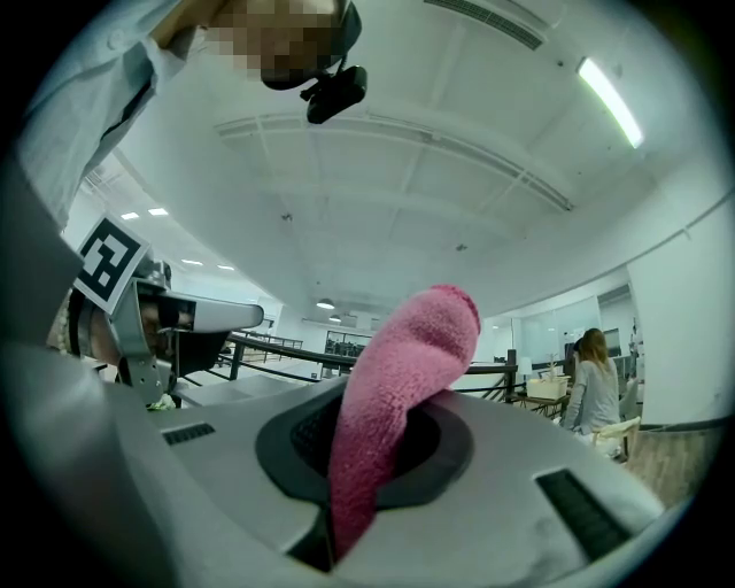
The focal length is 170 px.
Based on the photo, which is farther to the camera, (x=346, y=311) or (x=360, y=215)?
(x=346, y=311)

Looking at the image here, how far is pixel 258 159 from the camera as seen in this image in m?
2.084

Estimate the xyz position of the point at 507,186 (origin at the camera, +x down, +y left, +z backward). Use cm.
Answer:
(-160.2, -212.7, -201.0)

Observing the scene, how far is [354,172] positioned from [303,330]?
22.316 feet

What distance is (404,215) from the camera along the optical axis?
3.071 m

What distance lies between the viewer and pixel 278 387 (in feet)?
3.273

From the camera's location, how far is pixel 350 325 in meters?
7.486

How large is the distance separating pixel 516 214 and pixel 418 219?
6.023 ft

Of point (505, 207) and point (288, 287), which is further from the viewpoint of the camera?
point (288, 287)

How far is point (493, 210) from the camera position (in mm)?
2524

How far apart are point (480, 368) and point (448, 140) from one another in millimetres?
2601

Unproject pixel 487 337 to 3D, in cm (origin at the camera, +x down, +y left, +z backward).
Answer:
(129.1, -331.4, -421.5)

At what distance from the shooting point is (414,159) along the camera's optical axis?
2.018m

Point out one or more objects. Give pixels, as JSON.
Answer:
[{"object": "cloth", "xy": [396, 402]}]

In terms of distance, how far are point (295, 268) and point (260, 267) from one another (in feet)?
4.663

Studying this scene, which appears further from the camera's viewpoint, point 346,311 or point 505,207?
point 346,311

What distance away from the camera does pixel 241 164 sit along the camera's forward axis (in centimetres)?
208.9

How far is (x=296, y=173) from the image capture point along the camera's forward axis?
241.6cm
